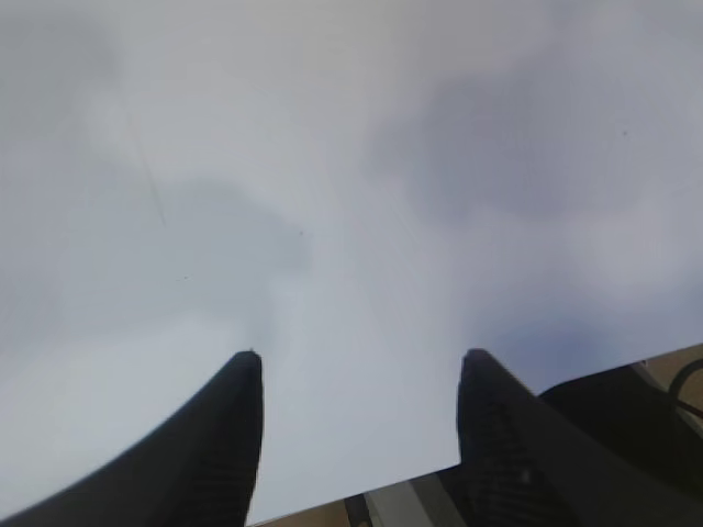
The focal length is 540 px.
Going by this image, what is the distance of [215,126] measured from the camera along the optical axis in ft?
0.786

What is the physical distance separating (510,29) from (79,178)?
20.4 cm

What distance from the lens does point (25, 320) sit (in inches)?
9.19

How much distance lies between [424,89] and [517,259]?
9.1cm

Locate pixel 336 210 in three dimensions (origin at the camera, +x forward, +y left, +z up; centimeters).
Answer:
(24.7, 0.7, 1.6)

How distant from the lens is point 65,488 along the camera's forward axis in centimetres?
23.8

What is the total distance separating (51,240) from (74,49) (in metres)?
0.082

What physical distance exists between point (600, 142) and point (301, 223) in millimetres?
148

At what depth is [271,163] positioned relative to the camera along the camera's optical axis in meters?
0.243

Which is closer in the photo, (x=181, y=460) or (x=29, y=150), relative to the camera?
(x=181, y=460)

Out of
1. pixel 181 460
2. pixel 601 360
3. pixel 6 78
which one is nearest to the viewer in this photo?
pixel 181 460

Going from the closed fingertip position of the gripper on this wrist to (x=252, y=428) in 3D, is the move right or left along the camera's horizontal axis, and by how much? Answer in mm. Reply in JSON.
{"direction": "left", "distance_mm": 22}

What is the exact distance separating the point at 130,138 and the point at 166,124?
0.017 meters

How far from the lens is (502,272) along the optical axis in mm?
257

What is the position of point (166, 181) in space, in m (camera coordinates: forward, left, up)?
(0.238, 0.081, 0.028)

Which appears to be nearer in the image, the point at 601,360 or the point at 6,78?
the point at 6,78

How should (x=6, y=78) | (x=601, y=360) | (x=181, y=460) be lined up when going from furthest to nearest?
1. (x=601, y=360)
2. (x=6, y=78)
3. (x=181, y=460)

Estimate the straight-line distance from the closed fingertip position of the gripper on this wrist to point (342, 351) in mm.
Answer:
130

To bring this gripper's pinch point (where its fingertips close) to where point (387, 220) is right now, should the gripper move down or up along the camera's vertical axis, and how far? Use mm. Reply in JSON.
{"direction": "up", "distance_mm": 44}

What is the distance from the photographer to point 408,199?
251mm

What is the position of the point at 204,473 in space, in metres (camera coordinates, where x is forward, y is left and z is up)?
(0.078, 0.021, -0.033)

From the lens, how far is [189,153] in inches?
9.40

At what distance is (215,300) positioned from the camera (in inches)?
9.54

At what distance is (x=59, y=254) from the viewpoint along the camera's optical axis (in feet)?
0.768

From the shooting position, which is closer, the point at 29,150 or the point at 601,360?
the point at 29,150

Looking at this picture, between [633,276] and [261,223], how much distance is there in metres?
0.180

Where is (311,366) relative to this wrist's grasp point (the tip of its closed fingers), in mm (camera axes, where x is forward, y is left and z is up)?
(128, 21, -24)
